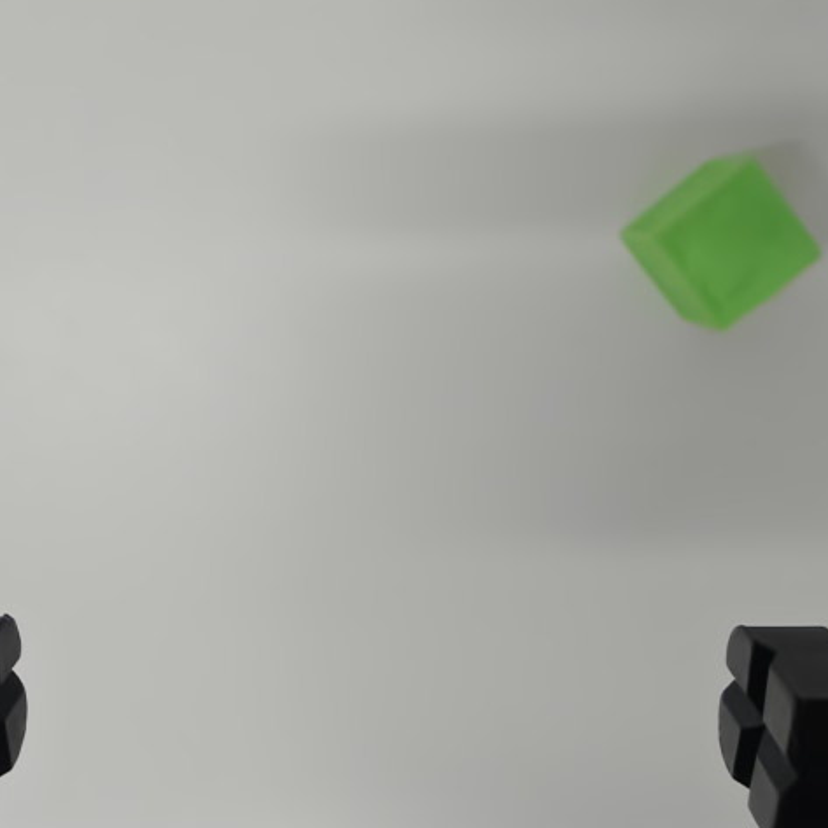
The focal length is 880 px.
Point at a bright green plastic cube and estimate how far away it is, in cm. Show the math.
Location: (722, 240)
Endpoints: (677, 185), (765, 299)
Span in pixels = √((765 - 677)² + (299 - 185)²) = 144 px
True span ≈ 6.5 cm
Distance = focal length × true span / span in pixels = 880 × 6.5 / 144 = 39.7 cm
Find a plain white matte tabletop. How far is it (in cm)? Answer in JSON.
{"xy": [343, 478], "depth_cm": 46.1}
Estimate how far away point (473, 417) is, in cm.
45.4
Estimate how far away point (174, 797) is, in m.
0.50
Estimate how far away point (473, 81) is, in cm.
41.8
